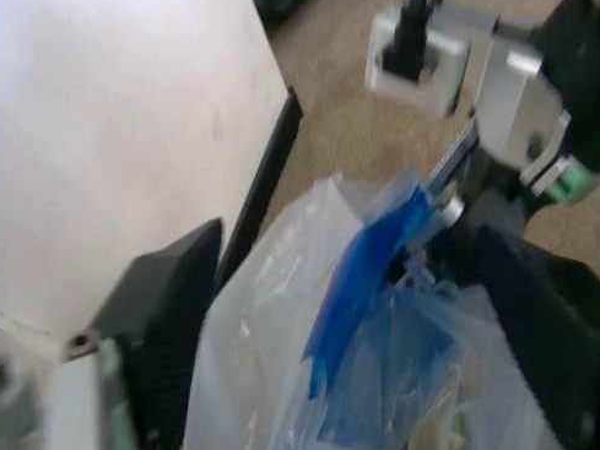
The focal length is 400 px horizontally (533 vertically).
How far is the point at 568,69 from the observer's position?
5.33 inches

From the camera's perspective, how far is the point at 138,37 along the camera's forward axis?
0.464 metres

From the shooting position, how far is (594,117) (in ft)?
0.442

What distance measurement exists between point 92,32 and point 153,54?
0.075 meters

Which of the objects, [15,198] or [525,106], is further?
[15,198]

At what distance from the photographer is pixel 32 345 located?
390 millimetres

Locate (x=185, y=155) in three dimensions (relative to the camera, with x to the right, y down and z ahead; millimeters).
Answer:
(-152, -69, 539)

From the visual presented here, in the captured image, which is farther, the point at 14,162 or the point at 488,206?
the point at 14,162

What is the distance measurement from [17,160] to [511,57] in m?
0.403

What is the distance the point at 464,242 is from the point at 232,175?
0.491 m

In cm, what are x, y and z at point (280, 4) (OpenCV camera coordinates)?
(-4.2, -36.3, 88.5)

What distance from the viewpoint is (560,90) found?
0.139 meters

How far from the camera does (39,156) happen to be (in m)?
0.385

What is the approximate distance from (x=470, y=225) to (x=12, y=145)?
39.0 centimetres

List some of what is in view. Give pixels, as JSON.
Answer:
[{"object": "garbage bag", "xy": [331, 375]}]

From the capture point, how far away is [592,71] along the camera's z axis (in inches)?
5.15

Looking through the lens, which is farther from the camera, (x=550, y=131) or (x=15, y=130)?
(x=15, y=130)

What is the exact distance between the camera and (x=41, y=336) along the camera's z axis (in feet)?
1.300
